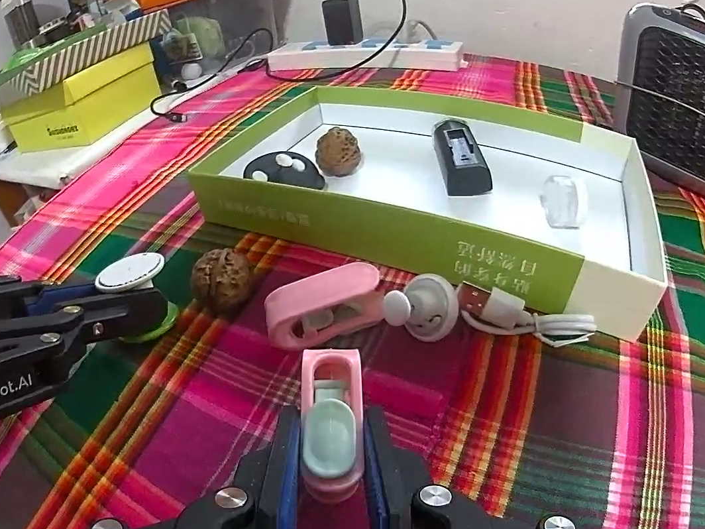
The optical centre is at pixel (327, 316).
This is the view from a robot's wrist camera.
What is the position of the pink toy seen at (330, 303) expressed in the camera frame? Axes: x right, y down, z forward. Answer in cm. 0.2, -0.4, 14.8
